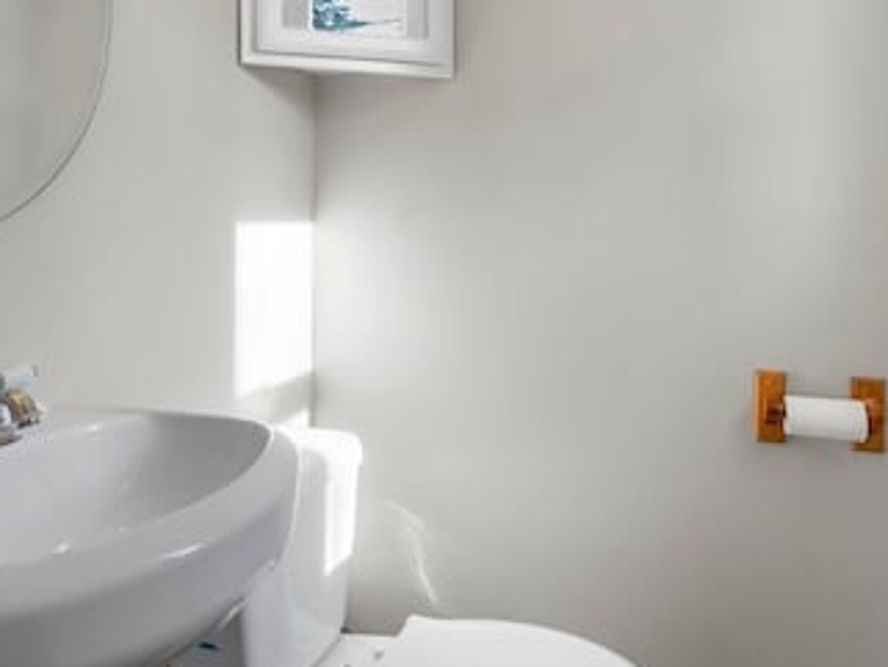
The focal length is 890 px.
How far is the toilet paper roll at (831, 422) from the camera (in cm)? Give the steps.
Opposite edges: (783, 417), (869, 422)
Actual size ≈ 15.4 cm
Apparent size = √((869 − 783)² + (422 − 417)²) = 86 px
Depth = focal length × actual size ÷ apparent size = 890 × 15.4 ÷ 86 = 159.4 cm
